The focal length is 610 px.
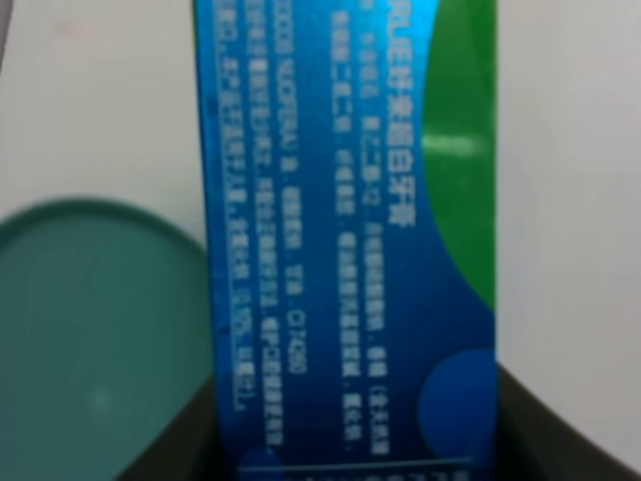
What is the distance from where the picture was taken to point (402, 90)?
0.080 meters

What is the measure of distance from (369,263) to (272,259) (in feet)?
0.043

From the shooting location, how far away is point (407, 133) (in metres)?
0.081

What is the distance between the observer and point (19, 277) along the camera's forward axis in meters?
0.375

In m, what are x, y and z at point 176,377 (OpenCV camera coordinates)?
(-0.080, 0.079, 0.343)

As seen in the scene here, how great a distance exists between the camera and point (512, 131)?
302 millimetres

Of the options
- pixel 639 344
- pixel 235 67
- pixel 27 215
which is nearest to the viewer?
pixel 235 67

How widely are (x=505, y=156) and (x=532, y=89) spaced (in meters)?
0.035

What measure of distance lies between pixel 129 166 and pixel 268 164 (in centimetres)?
30.0

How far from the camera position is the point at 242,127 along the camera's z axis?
0.080 meters

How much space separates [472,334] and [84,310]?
0.320m

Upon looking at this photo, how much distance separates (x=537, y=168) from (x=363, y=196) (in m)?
0.239

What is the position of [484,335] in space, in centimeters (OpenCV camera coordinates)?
(2.3, 1.4, 8.5)

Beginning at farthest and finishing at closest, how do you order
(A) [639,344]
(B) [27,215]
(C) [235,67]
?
(B) [27,215] → (A) [639,344] → (C) [235,67]

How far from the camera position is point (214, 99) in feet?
0.261

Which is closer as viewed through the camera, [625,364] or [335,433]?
[335,433]

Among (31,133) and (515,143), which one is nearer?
(515,143)

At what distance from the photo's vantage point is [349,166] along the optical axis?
81 mm

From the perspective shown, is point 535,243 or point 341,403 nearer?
point 341,403

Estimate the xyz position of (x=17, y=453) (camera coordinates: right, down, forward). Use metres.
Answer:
(-0.184, 0.132, 0.374)

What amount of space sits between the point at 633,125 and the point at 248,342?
26.3 centimetres

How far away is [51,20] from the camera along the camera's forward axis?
0.380 metres

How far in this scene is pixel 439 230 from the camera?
0.272 feet
